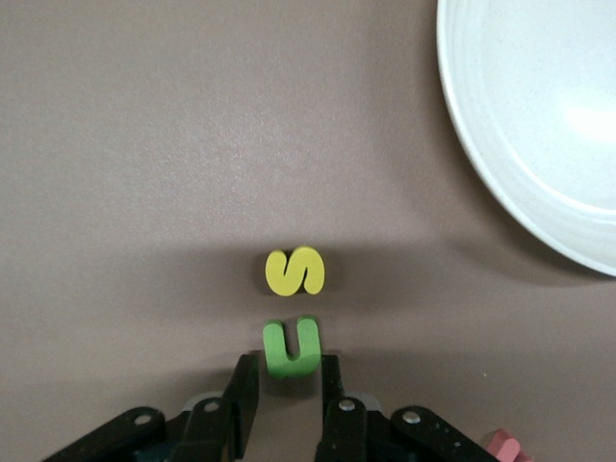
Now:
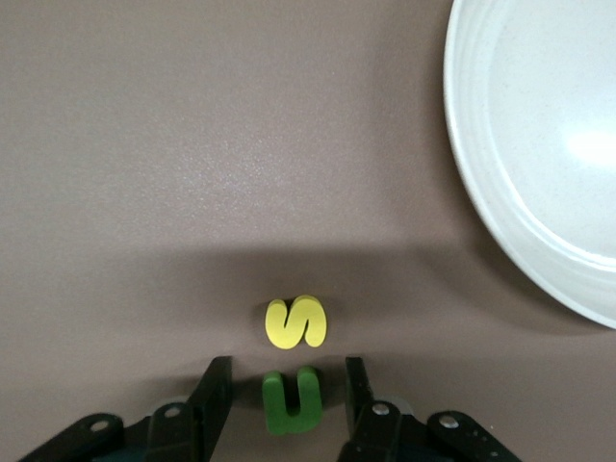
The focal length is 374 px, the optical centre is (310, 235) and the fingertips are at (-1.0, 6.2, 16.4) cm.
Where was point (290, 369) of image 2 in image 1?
[290, 314]
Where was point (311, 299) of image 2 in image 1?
[309, 249]
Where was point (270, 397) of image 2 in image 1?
[271, 343]
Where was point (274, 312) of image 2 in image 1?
[274, 260]
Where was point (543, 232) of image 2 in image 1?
[545, 192]
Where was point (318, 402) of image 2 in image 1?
[317, 348]
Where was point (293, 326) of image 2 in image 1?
[292, 274]
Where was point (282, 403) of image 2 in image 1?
[282, 348]
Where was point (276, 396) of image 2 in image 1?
[276, 341]
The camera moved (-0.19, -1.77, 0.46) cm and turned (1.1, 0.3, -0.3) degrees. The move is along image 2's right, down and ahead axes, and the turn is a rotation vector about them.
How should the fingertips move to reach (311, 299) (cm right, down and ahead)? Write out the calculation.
Match in image 1: (309, 249)
Lens distortion: small
Corrected for the turn = (309, 249) rotated by (-1.1, -0.3, 0.3) degrees = (307, 256)
Disparity in y = 256 − 299 = -43 px
Pixels from centre = 256 − 235 = 21 px
Depth = (focal length × move down − pixels from centre × move ahead) ÷ disparity = (374 × (-1.77) − 21 × 0.46) ÷ (-43) = (-661.98 − 9.66) ÷ (-43) = -671.64 ÷ (-43) = 15.6 cm
Right of the camera = (x − centre x) × depth ÷ focal length = (311 − 310) × 15.6 ÷ 374 = 0.0 cm
Down from the camera = (y − centre y) × depth ÷ focal length = (299 − 235) × 15.6 ÷ 374 = 2.7 cm
Offset = (right, down, depth) − fingertips = (0.0, 2.7, 15.6) − (-1.0, 6.2, 16.4) = (1.0, -3.5, -0.8) cm
Between the fingers? no
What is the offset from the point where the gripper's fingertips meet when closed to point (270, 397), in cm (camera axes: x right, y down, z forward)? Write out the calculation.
Match in image 1: (271, 343)
Lens distortion: small
Corrected for the turn = (271, 343) rotated by (-1.1, -0.3, 0.3) degrees = (268, 351)
Disparity in y = 351 − 397 = -46 px
Pixels from centre = 351 − 235 = 116 px
Depth = (focal length × move down − pixels from centre × move ahead) ÷ disparity = (374 × (-1.77) − 116 × 0.46) ÷ (-46) = (-661.98 − 53.36) ÷ (-46) = -715.34 ÷ (-46) = 15.6 cm
Right of the camera = (x − centre x) × depth ÷ focal length = (270 − 310) × 15.6 ÷ 374 = -1.7 cm
Down from the camera = (y − centre y) × depth ÷ focal length = (397 − 235) × 15.6 ÷ 374 = 6.8 cm
Offset = (right, down, depth) − fingertips = (-1.7, 6.8, 15.6) − (-1.0, 6.2, 16.4) = (-0.7, 0.6, -0.8) cm
Between the fingers? yes
